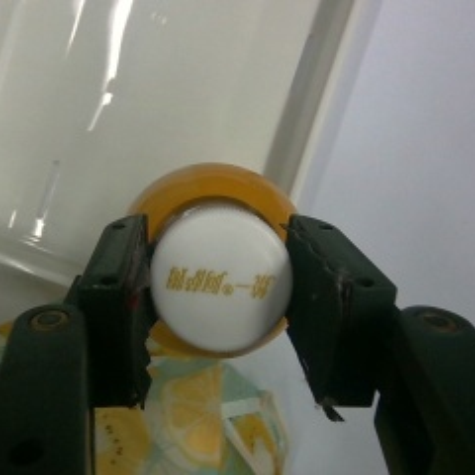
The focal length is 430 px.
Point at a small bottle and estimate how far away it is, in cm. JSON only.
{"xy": [214, 206], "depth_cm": 9.6}
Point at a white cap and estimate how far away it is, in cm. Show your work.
Location: (220, 260)
Edges: (168, 227), (270, 329)
Size in the image = sqrt((270 - 168)^2 + (329 - 227)^2) = 144 px
True size: about 3.2 cm
Depth = focal length * true size / size in the image = 430 * 3.2 / 144 = 9.6 cm
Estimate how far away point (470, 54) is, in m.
0.246
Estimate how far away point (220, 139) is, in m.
0.254
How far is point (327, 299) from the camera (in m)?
0.079
